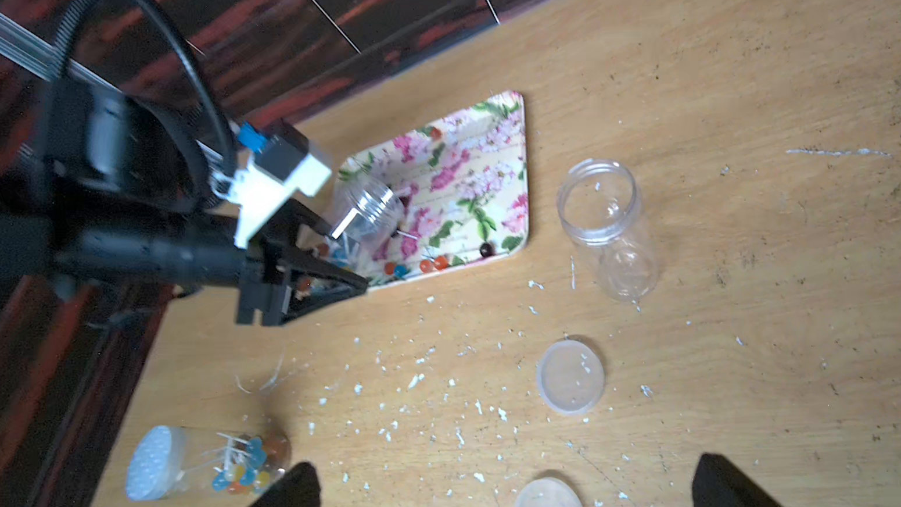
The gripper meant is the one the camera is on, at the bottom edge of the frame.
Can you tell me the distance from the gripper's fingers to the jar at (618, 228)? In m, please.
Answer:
roughly 0.17 m
